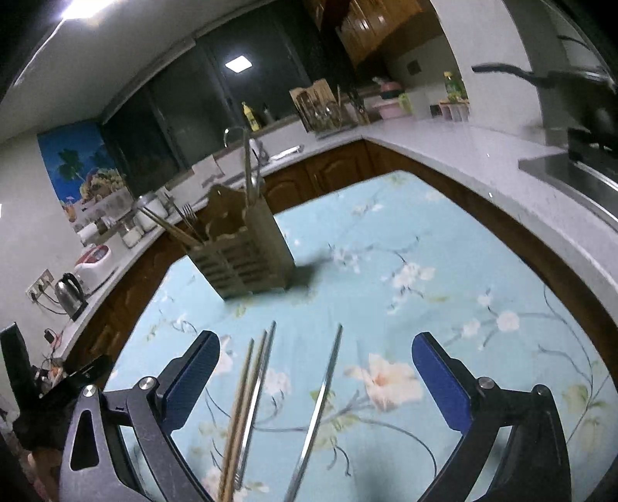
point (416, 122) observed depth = 898 millimetres
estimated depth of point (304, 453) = 162 millimetres
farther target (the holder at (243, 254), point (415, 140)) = point (415, 140)
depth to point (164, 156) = 1775 millimetres
